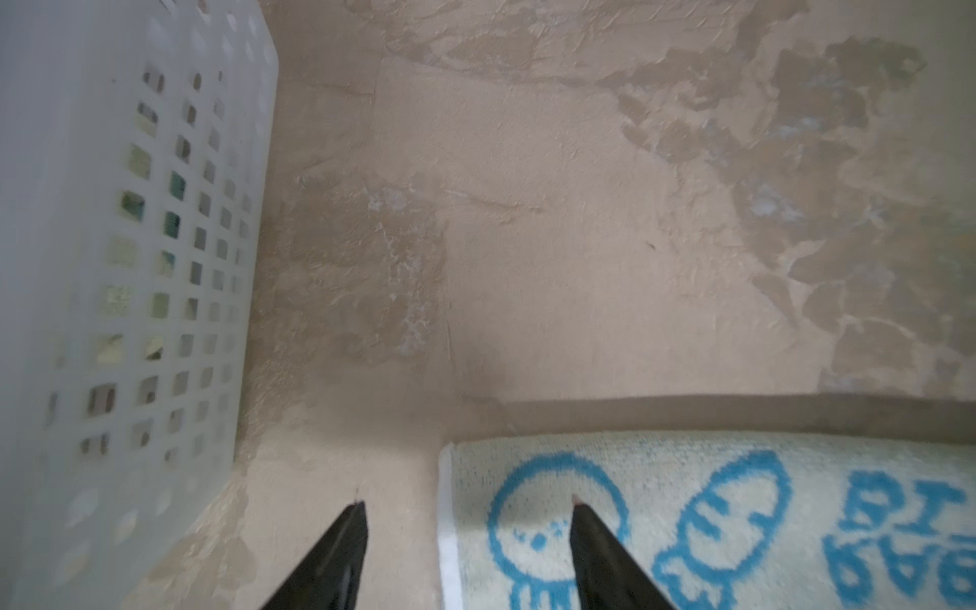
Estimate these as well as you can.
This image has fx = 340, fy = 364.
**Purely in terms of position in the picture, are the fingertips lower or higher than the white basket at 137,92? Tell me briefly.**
The fingertips are lower in the picture.

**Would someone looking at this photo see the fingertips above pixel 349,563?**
Yes.

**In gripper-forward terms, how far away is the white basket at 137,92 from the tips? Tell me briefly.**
Around 3.0 cm forward.

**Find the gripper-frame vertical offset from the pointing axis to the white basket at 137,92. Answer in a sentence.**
It's 9.2 cm up in the gripper's frame.

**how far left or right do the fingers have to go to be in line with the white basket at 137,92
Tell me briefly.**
From here, 7.6 cm to the left.

